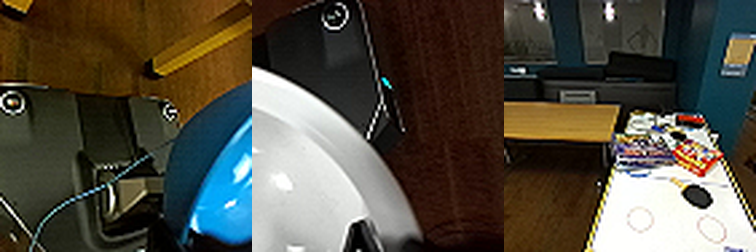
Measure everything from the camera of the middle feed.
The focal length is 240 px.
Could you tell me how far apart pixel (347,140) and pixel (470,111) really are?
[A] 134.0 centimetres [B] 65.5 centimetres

B

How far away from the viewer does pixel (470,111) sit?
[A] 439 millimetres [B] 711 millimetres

B

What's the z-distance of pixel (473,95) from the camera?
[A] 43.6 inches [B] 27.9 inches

B

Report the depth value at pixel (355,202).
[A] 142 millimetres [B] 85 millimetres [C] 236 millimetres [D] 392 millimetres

A

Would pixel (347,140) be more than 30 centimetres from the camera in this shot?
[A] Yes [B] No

B

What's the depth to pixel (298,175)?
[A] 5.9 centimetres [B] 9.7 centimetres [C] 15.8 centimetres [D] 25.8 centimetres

C

